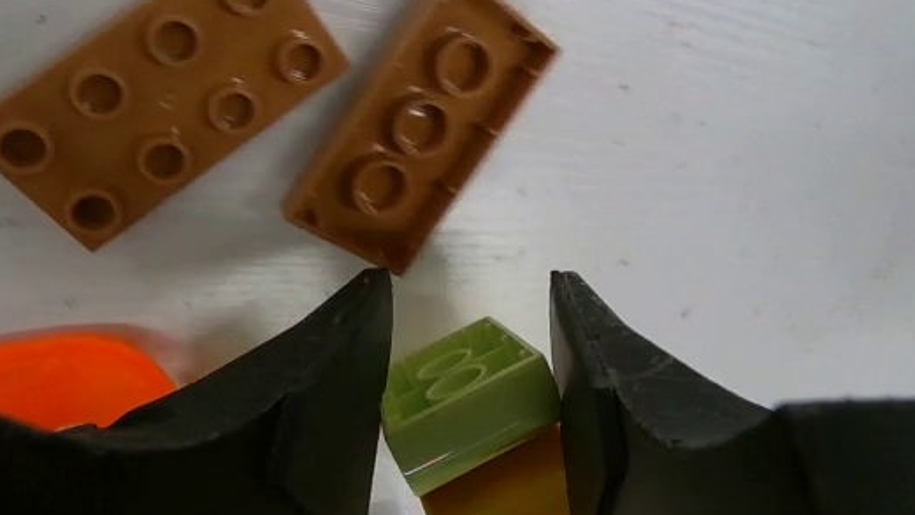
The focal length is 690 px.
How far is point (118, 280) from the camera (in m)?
0.146
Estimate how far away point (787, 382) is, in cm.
26.0
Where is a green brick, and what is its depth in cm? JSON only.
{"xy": [473, 394], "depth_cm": 12.4}
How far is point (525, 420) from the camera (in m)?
0.126
